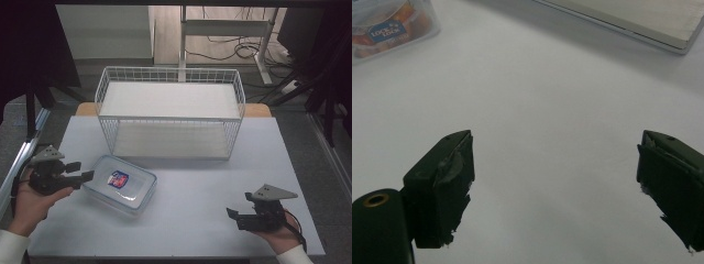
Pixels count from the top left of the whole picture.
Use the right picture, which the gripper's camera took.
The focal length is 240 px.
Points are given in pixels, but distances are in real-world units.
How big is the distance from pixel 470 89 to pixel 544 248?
156 mm

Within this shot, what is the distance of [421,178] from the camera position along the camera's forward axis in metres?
0.066

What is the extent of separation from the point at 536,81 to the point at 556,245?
5.68 inches

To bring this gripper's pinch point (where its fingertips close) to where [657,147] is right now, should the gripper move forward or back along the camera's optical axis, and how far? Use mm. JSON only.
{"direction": "back", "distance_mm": 27}

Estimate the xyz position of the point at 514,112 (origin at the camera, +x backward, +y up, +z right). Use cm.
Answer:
(-21.4, 1.7, -1.2)

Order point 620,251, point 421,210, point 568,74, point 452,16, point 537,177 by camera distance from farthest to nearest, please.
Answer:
point 452,16
point 568,74
point 537,177
point 620,251
point 421,210

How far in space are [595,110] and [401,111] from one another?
0.588ft

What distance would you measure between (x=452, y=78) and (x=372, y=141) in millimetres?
92

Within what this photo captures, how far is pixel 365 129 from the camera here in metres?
0.219

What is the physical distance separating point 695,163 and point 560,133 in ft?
0.427

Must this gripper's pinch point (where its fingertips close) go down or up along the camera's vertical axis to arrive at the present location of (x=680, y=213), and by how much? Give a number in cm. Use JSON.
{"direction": "down", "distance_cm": 2.0}

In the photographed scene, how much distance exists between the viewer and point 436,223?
69 mm

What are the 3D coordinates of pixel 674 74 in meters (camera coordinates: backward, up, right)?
(-0.218, 0.054, 0.137)

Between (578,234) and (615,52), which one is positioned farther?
(615,52)

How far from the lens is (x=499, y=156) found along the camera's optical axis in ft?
0.633

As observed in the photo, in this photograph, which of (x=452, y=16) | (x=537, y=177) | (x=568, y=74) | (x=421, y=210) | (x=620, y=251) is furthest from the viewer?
(x=452, y=16)

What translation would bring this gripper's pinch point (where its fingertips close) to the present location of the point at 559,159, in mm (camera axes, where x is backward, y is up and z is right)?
(-74, -15, 12)

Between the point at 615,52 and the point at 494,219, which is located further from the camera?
the point at 615,52

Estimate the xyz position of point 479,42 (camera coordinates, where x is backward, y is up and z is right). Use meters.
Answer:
(-0.271, 0.101, -0.054)

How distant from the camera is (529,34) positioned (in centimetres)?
26.8

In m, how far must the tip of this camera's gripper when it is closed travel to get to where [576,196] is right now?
0.073

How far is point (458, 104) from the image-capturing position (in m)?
0.226

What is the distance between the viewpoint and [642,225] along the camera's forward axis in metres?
0.155

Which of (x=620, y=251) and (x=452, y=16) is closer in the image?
(x=620, y=251)

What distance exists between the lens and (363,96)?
24.1cm

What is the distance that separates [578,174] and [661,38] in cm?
16.4

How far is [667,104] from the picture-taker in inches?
7.93
